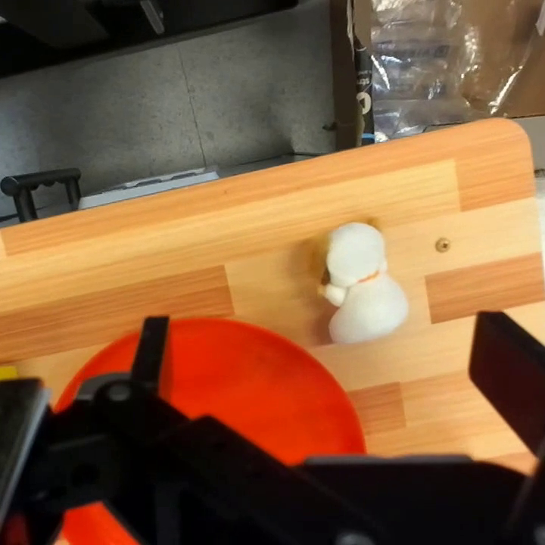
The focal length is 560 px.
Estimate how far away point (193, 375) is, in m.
0.325
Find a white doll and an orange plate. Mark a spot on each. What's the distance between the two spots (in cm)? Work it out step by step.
White doll: at (366, 296), depth ≈ 28.3 cm
Orange plate: at (245, 377), depth ≈ 32.4 cm
Offset in the image plane ≈ 7.8 cm
Depth offset = 32.4 − 28.3 = 4.1 cm
Straight-line distance = √(offset in the image plane² + depth offset²) = √(7.8² + 4.1²) = 8.8 cm
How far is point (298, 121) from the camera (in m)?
0.877
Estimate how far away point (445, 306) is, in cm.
32.0
